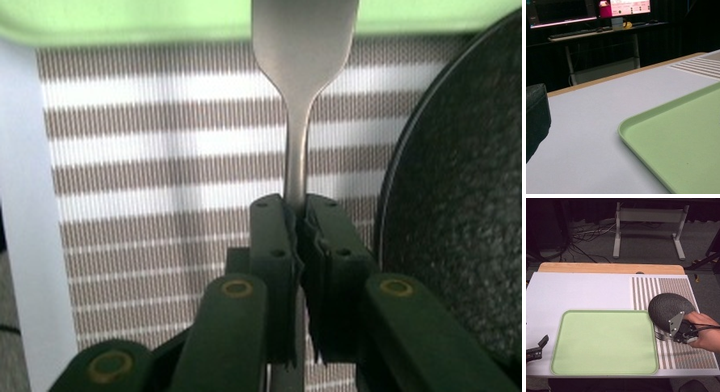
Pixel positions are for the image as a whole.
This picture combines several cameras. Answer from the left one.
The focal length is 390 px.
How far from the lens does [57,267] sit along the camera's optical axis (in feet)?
0.535

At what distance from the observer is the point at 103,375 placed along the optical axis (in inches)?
2.04

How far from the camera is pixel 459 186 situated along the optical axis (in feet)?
0.554

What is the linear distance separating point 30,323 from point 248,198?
0.359ft

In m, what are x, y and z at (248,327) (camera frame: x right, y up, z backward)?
(-0.002, -0.021, -0.061)

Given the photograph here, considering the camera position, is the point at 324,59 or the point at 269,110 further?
the point at 269,110

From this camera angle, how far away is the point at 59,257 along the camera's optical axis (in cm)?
16.3

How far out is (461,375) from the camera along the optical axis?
0.050 metres

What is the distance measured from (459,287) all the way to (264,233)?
5.24 inches

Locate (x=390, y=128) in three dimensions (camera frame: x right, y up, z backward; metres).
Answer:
(0.058, 0.030, -0.175)

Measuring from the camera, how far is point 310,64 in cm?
8.8

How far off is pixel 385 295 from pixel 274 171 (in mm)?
106

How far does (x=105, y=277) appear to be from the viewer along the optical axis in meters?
0.166

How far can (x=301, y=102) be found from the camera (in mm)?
89

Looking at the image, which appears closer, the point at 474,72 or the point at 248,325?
the point at 248,325

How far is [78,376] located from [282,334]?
39 mm

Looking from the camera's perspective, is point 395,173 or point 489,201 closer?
point 395,173
